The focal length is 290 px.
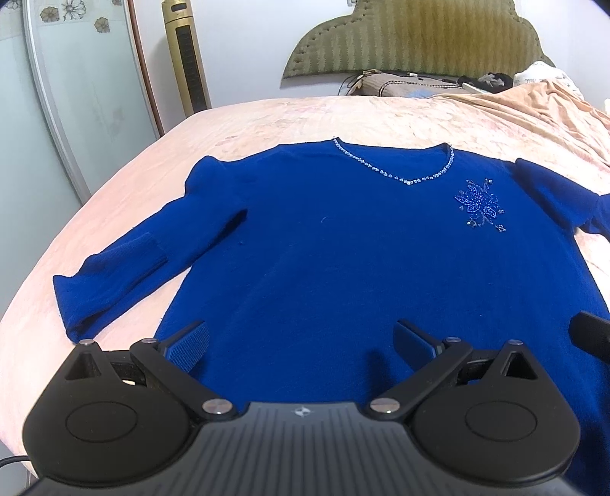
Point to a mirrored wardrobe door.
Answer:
(76,95)

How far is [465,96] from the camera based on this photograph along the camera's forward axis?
2.094 ft

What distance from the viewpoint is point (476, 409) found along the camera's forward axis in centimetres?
5.2

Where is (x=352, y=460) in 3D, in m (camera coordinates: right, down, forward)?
(0.009, 0.039, 0.043)

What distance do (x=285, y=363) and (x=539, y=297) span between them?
0.702 feet

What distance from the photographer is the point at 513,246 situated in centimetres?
22.4

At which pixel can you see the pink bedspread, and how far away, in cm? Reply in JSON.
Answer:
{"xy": [266, 118], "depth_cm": 57.4}

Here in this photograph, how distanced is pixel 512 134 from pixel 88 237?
80.3cm

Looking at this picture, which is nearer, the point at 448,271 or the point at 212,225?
the point at 448,271

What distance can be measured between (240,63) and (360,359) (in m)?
1.55

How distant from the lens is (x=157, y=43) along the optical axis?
1.05 m

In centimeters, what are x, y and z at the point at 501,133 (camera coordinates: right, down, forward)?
(42.2, -25.6, 45.6)

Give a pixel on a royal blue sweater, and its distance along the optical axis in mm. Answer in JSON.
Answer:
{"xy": [343, 259], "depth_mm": 231}

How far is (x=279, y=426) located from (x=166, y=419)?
0.03 meters

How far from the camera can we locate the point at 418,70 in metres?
1.27

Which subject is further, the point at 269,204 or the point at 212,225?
the point at 269,204

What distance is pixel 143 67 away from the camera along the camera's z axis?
1.10 m

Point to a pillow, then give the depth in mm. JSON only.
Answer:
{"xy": [396, 86], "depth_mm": 982}

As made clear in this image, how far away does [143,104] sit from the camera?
1.20 m

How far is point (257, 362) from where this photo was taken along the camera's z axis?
0.551 ft

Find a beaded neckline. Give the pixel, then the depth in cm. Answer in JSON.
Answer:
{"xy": [396, 167], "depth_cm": 35.0}

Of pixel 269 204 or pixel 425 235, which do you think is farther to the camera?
pixel 269 204
